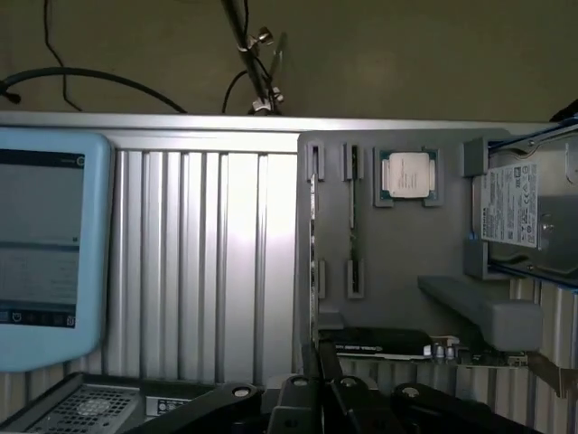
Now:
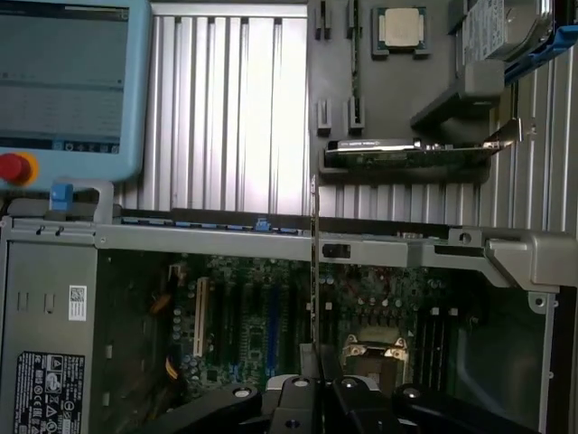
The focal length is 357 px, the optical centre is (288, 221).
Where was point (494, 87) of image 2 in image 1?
[527, 338]
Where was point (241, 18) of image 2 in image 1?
[220, 153]
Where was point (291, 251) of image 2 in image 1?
out of view
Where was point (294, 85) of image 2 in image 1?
[282, 233]
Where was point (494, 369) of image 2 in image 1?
out of view
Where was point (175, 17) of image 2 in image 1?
[142, 151]
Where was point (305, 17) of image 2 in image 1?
[294, 153]
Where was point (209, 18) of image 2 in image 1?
[183, 152]
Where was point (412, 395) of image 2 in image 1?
on the gripper
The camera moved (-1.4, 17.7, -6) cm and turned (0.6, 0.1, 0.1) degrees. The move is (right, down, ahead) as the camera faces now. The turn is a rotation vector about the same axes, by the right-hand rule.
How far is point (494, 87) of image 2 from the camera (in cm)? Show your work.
Match in image 1: (527, 338)
Lens distortion: small
Without the rotation = (527, 338) rotated by (-0.6, -0.1, -0.1) degrees = (527, 342)
Parallax in y = 342 - 87 = 255 px
Pixels from centre = 342 - 221 = 121 px
Depth = (focal length * move down - pixels from centre * move ahead) / parallax = (357 * 17.7 - 121 * (-6)) / 255 = (6318.9 - (-726)) / 255 = 7044.9 / 255 = 27.6 cm
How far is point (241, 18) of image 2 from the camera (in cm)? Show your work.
Match in image 1: (220, 153)
Lens distortion: small
Without the rotation = (220, 153) rotated by (-0.6, -0.1, -0.1) degrees = (219, 157)
Parallax in y = 157 - 18 = 139 px
Pixels from centre = 157 - 221 = -64 px
Depth = (focal length * move down - pixels from centre * move ahead) / parallax = (357 * 17.7 - (-64) * (-6)) / 139 = (6318.9 - 384) / 139 = 5934.9 / 139 = 42.7 cm
